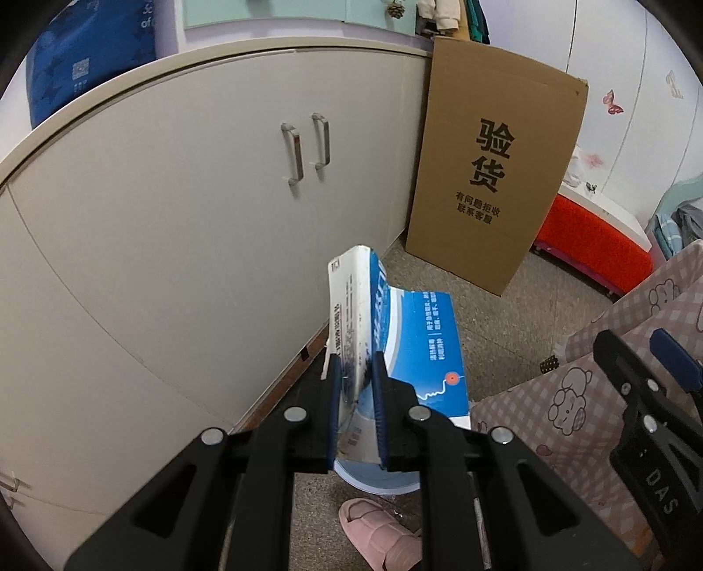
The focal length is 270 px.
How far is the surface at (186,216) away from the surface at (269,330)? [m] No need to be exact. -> 0.33 metres
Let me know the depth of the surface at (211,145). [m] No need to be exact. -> 0.25 metres
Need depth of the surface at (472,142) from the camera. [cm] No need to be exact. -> 63 centimetres
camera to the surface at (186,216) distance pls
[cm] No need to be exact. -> 27 centimetres
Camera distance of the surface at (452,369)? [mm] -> 144 millimetres
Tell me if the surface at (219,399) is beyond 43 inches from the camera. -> no
